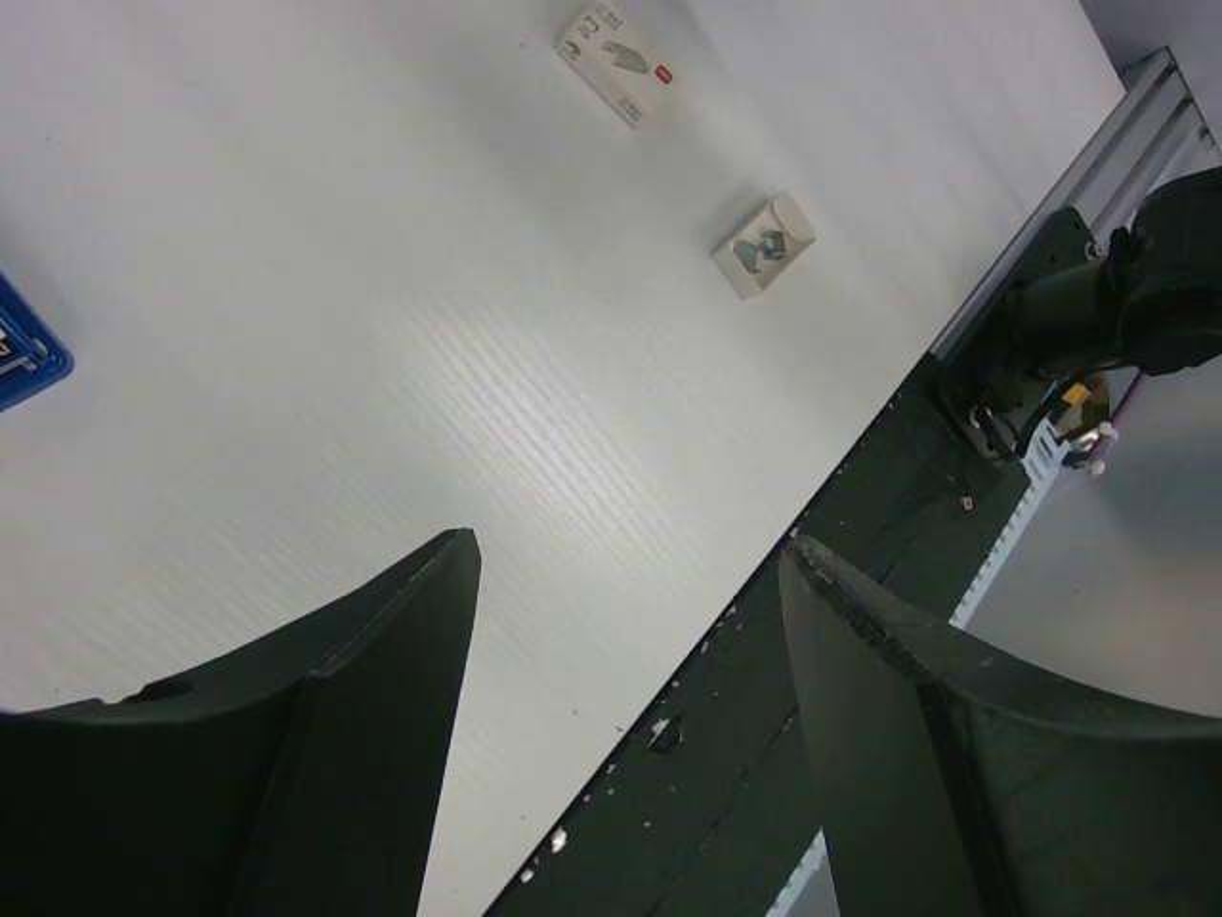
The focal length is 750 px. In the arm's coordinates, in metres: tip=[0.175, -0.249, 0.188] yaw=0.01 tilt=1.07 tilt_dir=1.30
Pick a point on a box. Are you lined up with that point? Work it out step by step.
Box: at (604, 46)
Where the gripper would land if lowered straight down: (437, 558)
Gap right in the image ~ 0.063 m
Gap up in the image ~ 0.232 m
Image right, in the arm's axes = (cos(yaw), sin(yaw)) = (cos(0.01), sin(0.01)) = (1.000, 0.010)
Image up, in the arm's axes = (-sin(yaw), cos(yaw)) = (-0.010, 1.000)
Move = gap right * image right + gap up * image up = 0.063 * (1.000, 0.010) + 0.232 * (-0.010, 1.000) = (0.061, 0.233) m
Goal = tip + move = (0.175, -0.249) + (0.061, 0.233) = (0.236, -0.016) m
Distance to move = sqrt(0.061**2 + 0.233**2) = 0.241 m
Lined up (within 0.02 m)? 0.241 >= 0.02, so no
